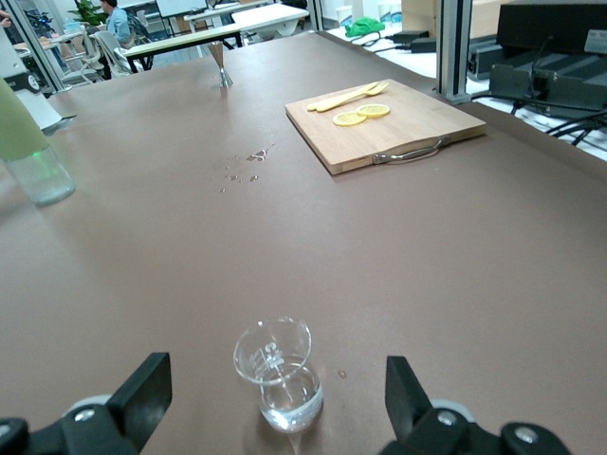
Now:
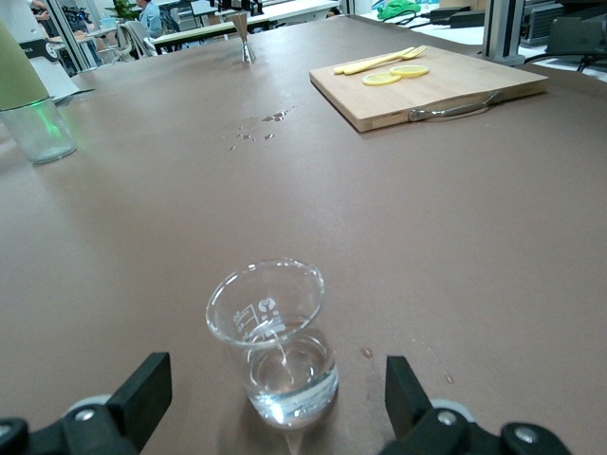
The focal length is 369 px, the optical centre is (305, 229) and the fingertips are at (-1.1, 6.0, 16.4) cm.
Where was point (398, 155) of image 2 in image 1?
[365, 200]
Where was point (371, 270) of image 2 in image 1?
[344, 308]
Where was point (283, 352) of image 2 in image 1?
[282, 378]
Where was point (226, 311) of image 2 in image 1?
[243, 355]
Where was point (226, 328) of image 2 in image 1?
[245, 368]
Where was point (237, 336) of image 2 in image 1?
[252, 371]
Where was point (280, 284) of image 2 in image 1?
[279, 333]
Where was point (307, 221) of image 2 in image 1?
[293, 265]
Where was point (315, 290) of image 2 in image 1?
[304, 337]
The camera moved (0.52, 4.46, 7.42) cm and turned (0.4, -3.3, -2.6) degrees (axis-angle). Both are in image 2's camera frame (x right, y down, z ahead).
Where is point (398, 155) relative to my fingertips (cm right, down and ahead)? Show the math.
Match in image 1: (365, 200)
Lens distortion: small
With the camera's turn undone = (365, 200) rotated by (-0.4, 3.3, 2.6) degrees = (388, 206)
Shift in y = 206 − 155 = 51 px
Pixels from centre = 206 − 229 = -23 px
Depth = (focal length × move down − pixels from centre × move ahead) ÷ shift = (369 × 4.46 − (-23) × 7.42) ÷ 51 = (1645.74 − (-170.66)) ÷ 51 = 1816.4 ÷ 51 = 35.6 cm
Right of the camera = (x − centre x) × depth ÷ focal length = (398 − 305) × 35.6 ÷ 369 = 9.0 cm
Down from the camera = (y − centre y) × depth ÷ focal length = (155 − 229) × 35.6 ÷ 369 = -7.1 cm
Offset = (right, down, depth) − fingertips = (9.0, -7.1, 35.6) − (-1.1, 6.0, 16.4) = (10.1, -13.1, 19.2) cm
Between the fingers? no
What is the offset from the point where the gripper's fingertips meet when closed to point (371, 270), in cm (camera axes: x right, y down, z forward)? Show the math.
Match in image 1: (344, 308)
Lens distortion: small
With the camera's turn undone = (344, 308) rotated by (-0.4, 3.3, 2.6) degrees = (362, 313)
Shift in y = 313 − 270 = 43 px
Pixels from centre = 313 − 229 = 84 px
Depth = (focal length × move down − pixels from centre × move ahead) ÷ shift = (369 × 4.46 − 84 × 7.42) ÷ 43 = (1645.74 − 623.28) ÷ 43 = 1022.46 ÷ 43 = 23.8 cm
Right of the camera = (x − centre x) × depth ÷ focal length = (371 − 305) × 23.8 ÷ 369 = 4.3 cm
Down from the camera = (y − centre y) × depth ÷ focal length = (270 − 229) × 23.8 ÷ 369 = 2.6 cm
Offset = (right, down, depth) − fingertips = (4.3, 2.6, 23.8) − (-1.1, 6.0, 16.4) = (5.4, -3.4, 7.4) cm
Between the fingers? no
